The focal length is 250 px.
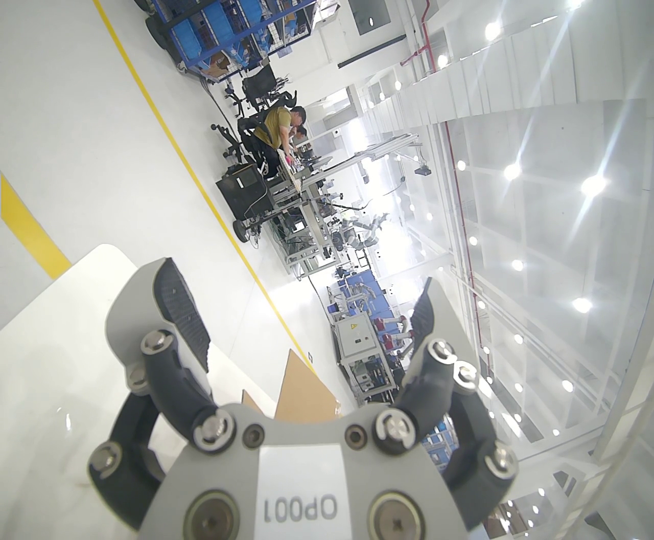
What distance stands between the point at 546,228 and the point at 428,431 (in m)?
5.783

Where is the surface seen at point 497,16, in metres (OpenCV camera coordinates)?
(2.981, -3.979, 3.411)

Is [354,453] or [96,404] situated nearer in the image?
[354,453]

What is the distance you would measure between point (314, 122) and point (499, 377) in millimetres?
8780

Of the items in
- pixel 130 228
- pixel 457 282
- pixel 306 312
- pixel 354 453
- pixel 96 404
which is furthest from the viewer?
pixel 457 282

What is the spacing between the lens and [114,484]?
6.9 cm

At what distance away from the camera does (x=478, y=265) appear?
608.5 cm

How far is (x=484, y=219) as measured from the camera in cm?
544.2

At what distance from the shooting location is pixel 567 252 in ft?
12.399

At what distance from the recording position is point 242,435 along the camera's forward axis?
0.072 meters

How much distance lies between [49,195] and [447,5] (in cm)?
672.6

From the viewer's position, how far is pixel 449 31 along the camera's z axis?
4573mm

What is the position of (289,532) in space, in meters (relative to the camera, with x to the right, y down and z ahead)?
(-0.005, 0.065, 0.056)

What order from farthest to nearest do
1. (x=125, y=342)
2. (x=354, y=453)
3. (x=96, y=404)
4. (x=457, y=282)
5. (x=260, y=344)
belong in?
1. (x=457, y=282)
2. (x=260, y=344)
3. (x=96, y=404)
4. (x=125, y=342)
5. (x=354, y=453)

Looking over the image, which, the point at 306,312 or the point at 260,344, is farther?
the point at 306,312

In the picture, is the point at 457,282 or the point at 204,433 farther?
the point at 457,282

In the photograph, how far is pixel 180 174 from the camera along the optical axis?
81.79 inches

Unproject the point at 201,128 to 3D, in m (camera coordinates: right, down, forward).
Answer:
(-1.354, -1.705, 2.962)

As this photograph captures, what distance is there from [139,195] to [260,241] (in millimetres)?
2021

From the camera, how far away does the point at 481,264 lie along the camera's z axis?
19.660 feet

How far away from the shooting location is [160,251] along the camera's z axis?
4.943 feet

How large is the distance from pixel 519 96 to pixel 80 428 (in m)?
4.180

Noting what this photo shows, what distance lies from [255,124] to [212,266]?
203.0cm
